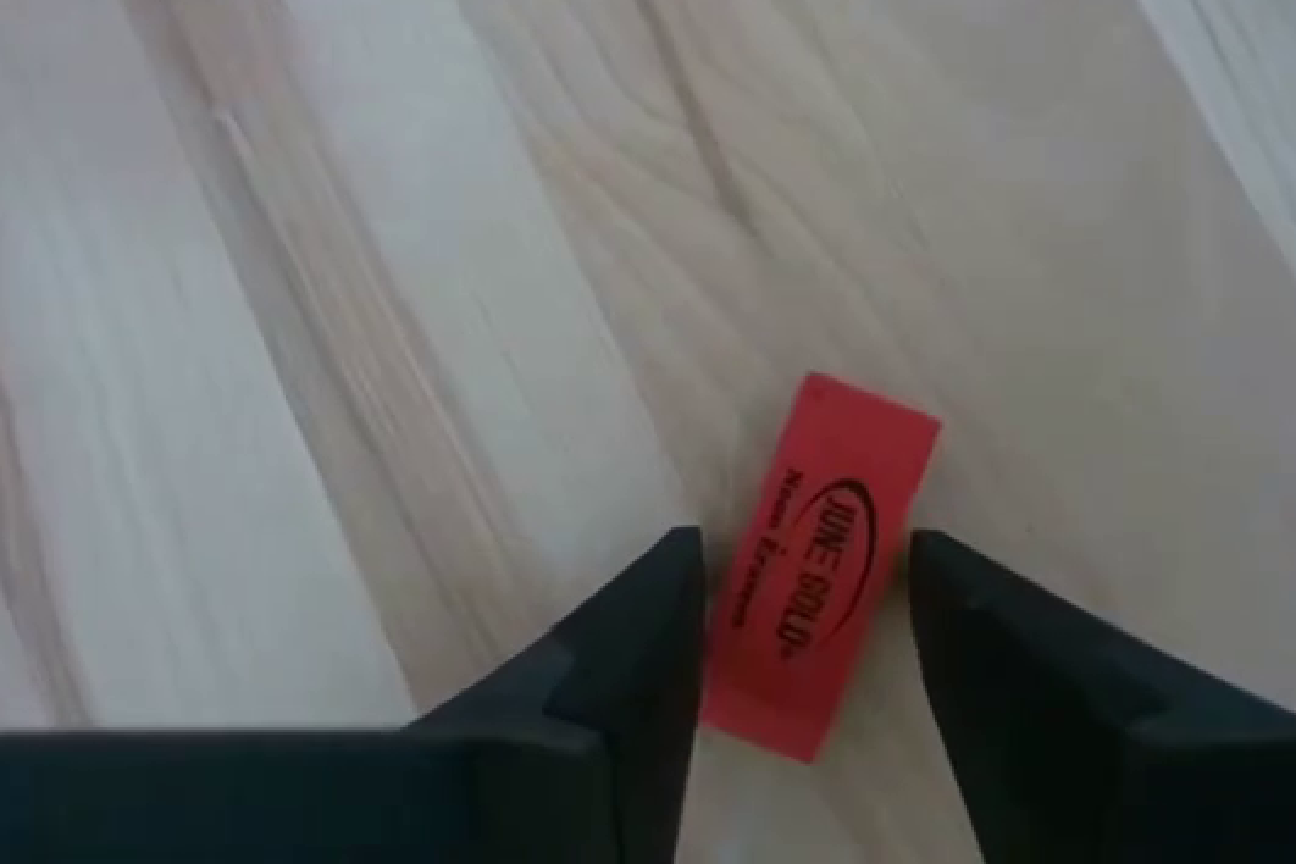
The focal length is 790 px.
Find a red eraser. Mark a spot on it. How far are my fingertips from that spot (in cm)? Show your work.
Where the fingertips would meet: pixel (811, 569), depth ≈ 11.0 cm
Red eraser: pixel (816, 562), depth ≈ 10.1 cm
Ahead = object depth - fingertip depth = 10.1 - 11.0 = -0.9 cm
Right of the fingertips ≈ 0.0 cm
Down from the fingertips ≈ -0.2 cm
Straight-line distance = √(ahead² + right² + down²) = √((-0.9)² + 0.0² + (-0.2)²) = 0.9 cm
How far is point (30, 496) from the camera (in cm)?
10.8
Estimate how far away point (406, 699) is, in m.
0.11
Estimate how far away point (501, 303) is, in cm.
11.0
